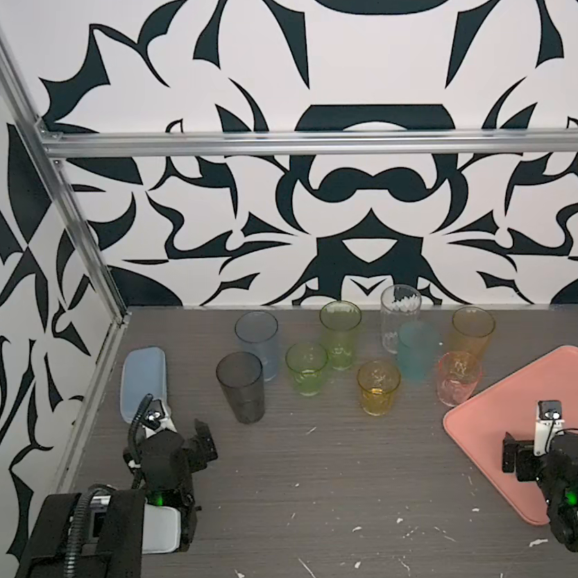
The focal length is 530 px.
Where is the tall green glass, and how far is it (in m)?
(340, 320), 1.039 m
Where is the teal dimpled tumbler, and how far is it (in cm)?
(419, 347), 106.9 cm
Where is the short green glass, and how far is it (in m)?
(302, 357), 1.028 m
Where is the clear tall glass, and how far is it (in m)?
(400, 302), 1.185 m
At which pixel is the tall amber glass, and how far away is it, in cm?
(472, 327), 102.3 cm
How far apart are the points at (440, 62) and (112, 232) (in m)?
0.738
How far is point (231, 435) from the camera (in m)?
1.041
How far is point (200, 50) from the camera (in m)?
0.843
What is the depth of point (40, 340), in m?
0.977
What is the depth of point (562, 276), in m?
1.231
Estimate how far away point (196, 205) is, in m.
1.071
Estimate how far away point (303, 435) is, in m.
1.034
